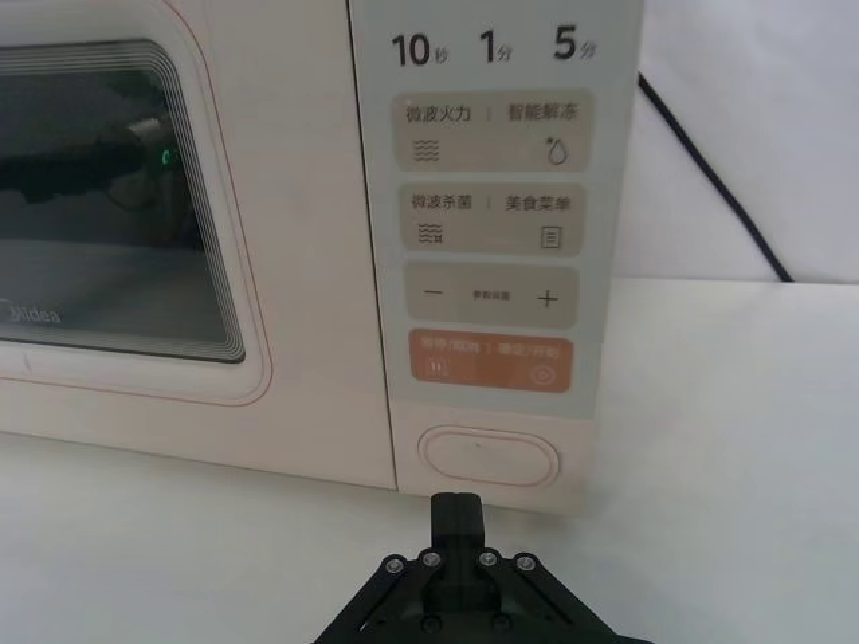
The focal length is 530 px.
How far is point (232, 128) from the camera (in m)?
0.17
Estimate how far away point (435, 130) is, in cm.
15.5
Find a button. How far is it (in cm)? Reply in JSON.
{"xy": [470, 455], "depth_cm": 21.4}
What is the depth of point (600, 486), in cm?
25.4
